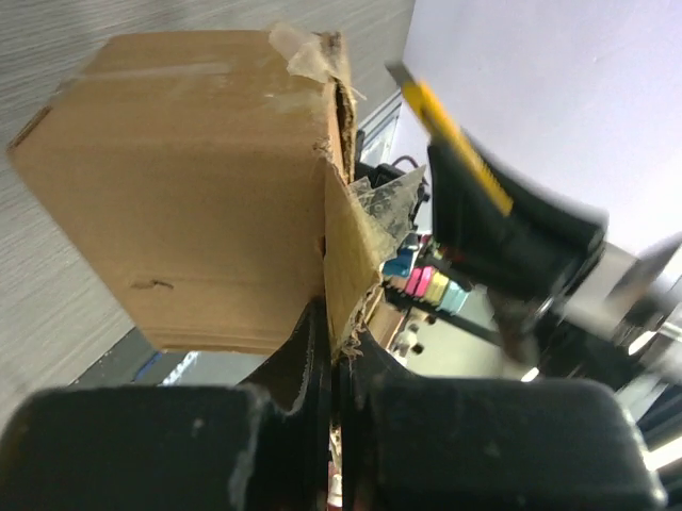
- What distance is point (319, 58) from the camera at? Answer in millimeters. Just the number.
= 133
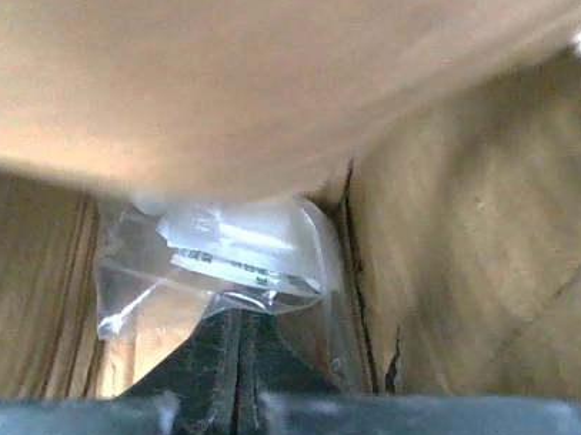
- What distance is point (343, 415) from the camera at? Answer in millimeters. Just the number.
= 36
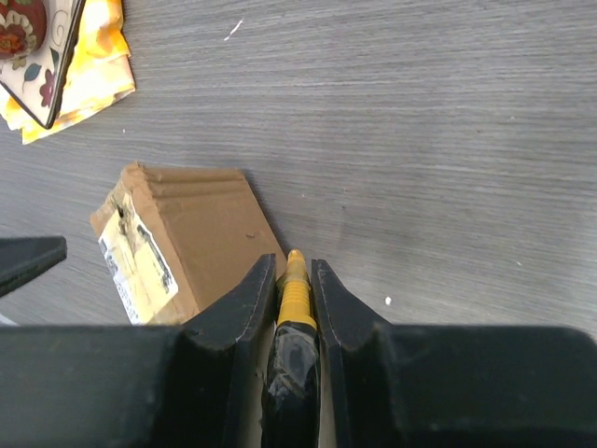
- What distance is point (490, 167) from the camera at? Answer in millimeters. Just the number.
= 208
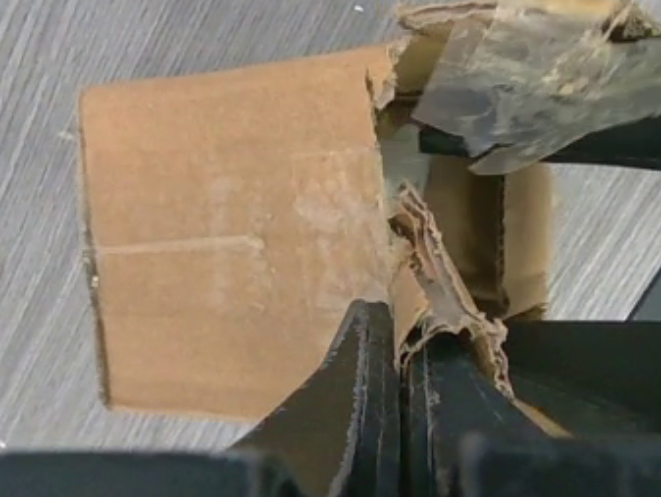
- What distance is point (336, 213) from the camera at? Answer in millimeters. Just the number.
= 151
